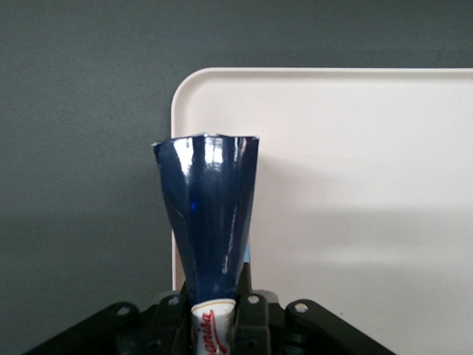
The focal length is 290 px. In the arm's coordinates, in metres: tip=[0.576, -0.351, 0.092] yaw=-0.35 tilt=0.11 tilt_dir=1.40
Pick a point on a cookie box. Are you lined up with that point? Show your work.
Cookie box: pixel (208, 214)
Where the gripper would land: (217, 273)
Error right in the picture ≈ 0.003 m
Error up in the picture ≈ 0.042 m
Picture right, in the arm's axes = (cos(yaw), sin(yaw)) = (cos(-0.35), sin(-0.35)) = (0.939, -0.343)
Picture up, in the arm's axes = (-sin(yaw), cos(yaw)) = (0.343, 0.939)
Move = error right × picture right + error up × picture up = 0.003 × (0.939, -0.343) + 0.042 × (0.343, 0.939) = (0.017, 0.038) m
New position = tip + move = (0.576, -0.351) + (0.017, 0.038) = (0.593, -0.313) m
Length of the move = √(0.017² + 0.038²) = 0.042 m
Lined up (within 0.02 m)? 0.042 ≥ 0.02, so no
